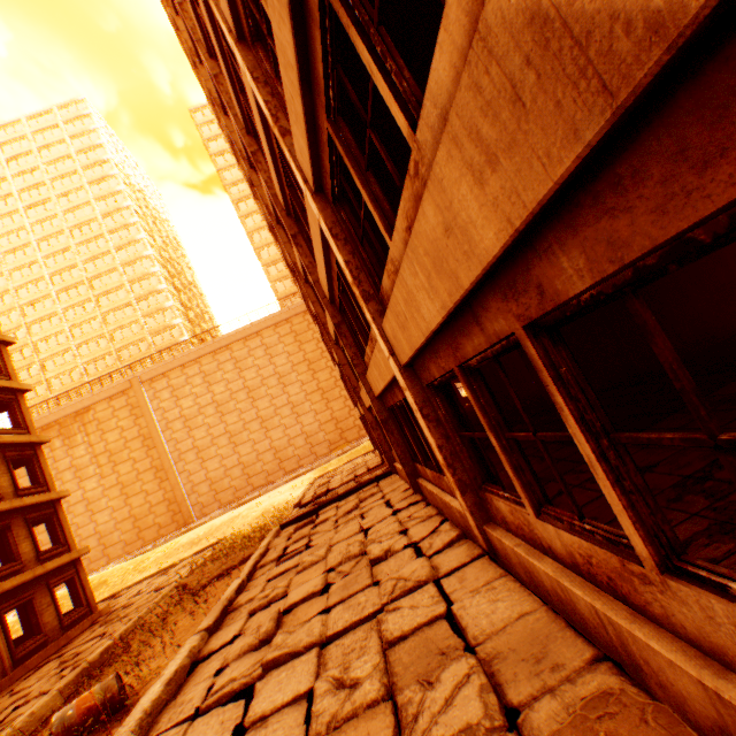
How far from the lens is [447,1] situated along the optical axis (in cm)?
166

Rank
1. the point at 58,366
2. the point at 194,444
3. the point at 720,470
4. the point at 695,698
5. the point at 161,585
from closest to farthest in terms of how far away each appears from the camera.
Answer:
1. the point at 695,698
2. the point at 720,470
3. the point at 161,585
4. the point at 194,444
5. the point at 58,366

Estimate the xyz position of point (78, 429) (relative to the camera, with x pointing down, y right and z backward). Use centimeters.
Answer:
(716, -3367, -4284)

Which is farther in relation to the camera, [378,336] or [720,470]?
[378,336]

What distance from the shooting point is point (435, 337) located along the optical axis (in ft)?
12.5

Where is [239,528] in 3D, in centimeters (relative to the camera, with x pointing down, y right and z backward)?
(1004, -802, -2303)

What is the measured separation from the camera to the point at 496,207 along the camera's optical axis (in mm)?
1758

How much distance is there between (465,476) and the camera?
5062mm

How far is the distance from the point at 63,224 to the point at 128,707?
71474mm

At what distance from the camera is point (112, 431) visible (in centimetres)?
4300

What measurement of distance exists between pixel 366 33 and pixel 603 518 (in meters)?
4.65

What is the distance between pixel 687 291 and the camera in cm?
877

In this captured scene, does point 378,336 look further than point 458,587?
Yes

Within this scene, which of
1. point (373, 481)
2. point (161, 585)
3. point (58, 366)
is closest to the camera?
point (373, 481)

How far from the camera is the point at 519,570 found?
4219 millimetres

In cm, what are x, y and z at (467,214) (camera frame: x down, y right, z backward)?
(-84, 54, -201)

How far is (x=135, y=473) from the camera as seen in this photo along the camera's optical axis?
42375mm

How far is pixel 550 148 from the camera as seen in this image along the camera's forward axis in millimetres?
1330

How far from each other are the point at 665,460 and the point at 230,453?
44.6m

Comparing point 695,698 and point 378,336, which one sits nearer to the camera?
point 695,698

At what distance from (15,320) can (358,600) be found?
235ft

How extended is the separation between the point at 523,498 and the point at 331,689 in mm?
2708

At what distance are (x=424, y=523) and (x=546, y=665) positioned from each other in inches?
180
